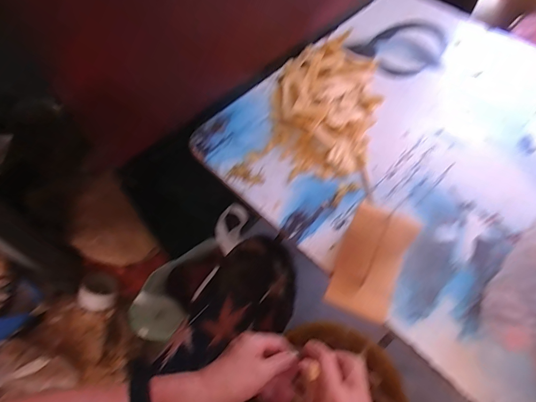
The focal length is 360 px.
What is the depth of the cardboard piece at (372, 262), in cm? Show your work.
Opposite edges: (390, 212), (351, 313)
Physical size: about 13.2 cm
Size in pixels = sqrt((390 - 351)^2 + (313 - 212)^2) = 108 px
Distance = focal length * physical size / size in pixels = 360 * 13.2 / 108 = 44.0 cm
